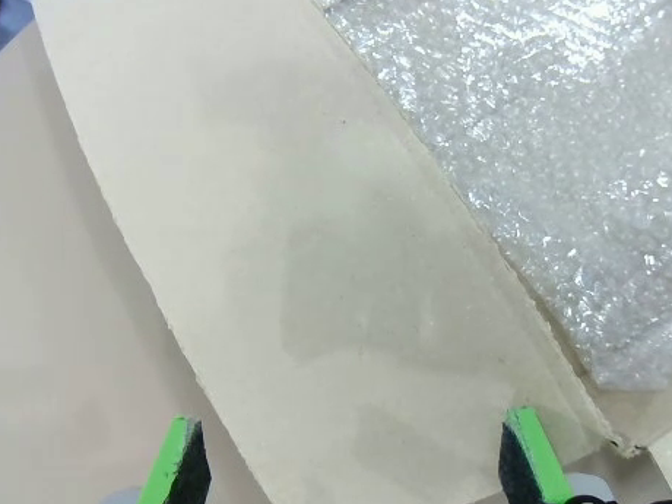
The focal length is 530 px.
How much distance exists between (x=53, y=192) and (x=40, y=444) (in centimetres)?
13.6

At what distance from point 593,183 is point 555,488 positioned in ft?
0.52

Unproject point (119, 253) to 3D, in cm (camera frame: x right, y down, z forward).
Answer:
(-10.7, 0.0, 24.6)

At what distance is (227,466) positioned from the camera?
0.710 ft

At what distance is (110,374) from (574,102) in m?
0.26

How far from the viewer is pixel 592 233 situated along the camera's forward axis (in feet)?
0.69

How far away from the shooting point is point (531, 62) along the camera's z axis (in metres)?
0.23

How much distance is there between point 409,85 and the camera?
0.777 feet

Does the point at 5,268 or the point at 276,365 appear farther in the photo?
the point at 5,268

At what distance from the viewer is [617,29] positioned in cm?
22.8

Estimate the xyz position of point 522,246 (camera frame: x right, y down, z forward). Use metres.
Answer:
(0.078, -0.003, 0.213)

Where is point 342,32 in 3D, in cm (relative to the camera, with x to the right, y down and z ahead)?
(0.3, -10.8, 24.6)

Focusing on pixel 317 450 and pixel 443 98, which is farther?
pixel 443 98

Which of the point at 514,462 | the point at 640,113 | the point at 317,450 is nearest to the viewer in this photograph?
the point at 514,462

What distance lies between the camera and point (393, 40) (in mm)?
243

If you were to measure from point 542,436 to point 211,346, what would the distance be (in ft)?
0.37

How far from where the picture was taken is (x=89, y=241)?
0.25 meters

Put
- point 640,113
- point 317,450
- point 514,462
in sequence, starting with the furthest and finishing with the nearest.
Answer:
point 640,113 > point 317,450 > point 514,462

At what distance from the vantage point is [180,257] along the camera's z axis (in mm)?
182

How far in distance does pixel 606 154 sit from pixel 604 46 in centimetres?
6.0

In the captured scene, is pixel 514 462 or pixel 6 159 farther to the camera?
pixel 6 159

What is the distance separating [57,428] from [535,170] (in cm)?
26.5

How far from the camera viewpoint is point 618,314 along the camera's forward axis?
0.20 m
